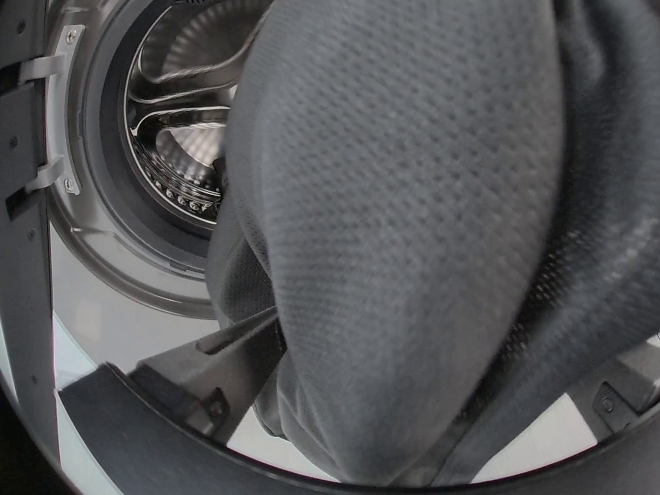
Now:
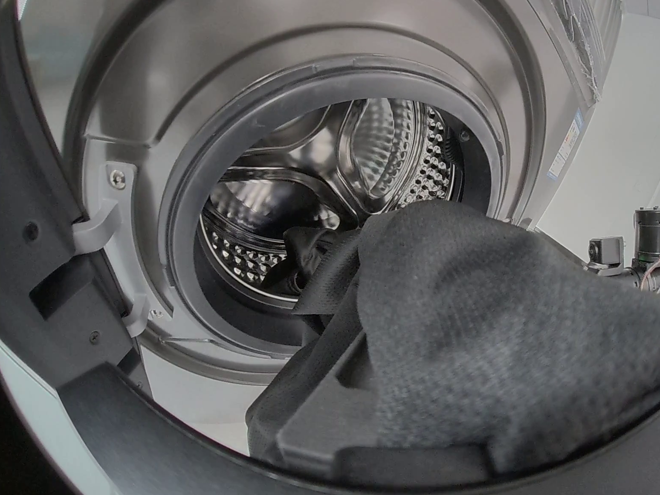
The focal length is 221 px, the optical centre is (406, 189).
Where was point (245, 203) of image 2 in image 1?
[186, 149]
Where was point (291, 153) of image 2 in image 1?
[228, 92]
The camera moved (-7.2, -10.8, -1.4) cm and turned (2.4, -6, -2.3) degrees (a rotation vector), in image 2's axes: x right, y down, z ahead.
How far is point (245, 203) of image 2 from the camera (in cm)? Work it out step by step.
Match in image 1: (186, 149)
Lens distortion: too large to triangulate
Depth ~ 37.4 cm
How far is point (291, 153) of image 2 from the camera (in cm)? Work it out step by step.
Match in image 1: (228, 92)
Lens distortion: too large to triangulate
Depth ~ 37.2 cm
